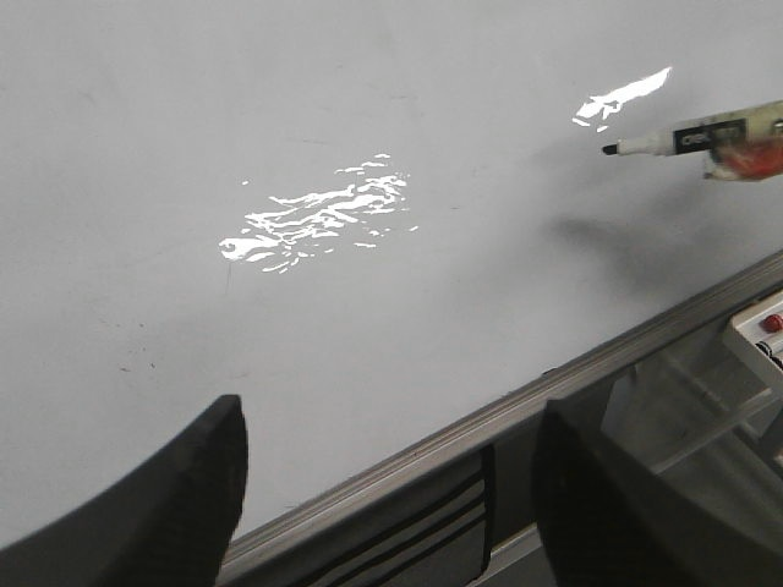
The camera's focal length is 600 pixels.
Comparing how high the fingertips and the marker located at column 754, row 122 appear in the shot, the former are lower.
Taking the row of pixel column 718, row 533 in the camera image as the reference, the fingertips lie above it.
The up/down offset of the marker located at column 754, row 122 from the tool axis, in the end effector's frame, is 3.9 cm up.
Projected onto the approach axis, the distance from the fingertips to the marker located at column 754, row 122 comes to 16.3 cm.
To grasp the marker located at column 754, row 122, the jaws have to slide right.
